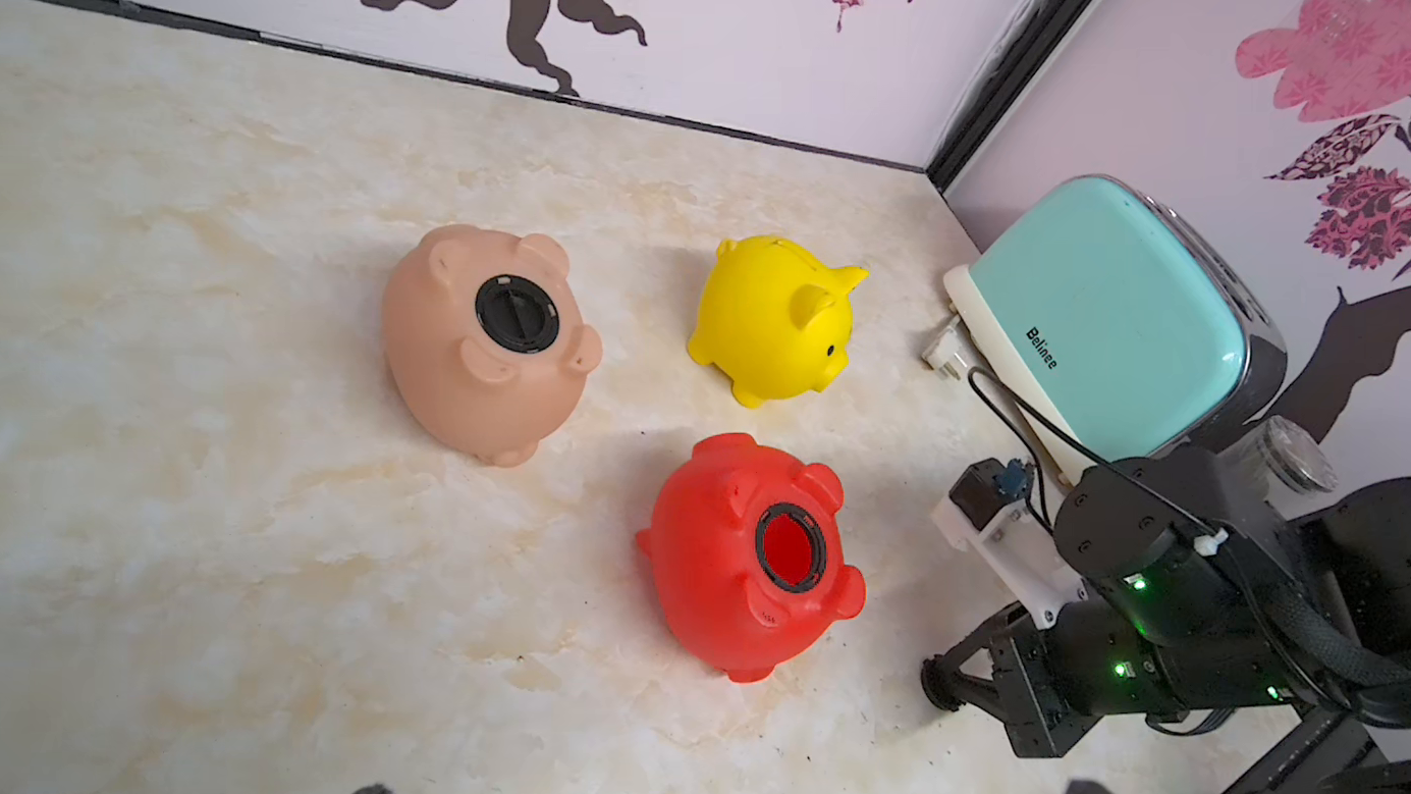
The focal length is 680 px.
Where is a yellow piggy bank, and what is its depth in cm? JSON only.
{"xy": [771, 330], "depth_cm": 47.2}
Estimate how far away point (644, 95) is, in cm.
72.1
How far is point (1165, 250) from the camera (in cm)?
57.8
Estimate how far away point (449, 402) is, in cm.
34.4
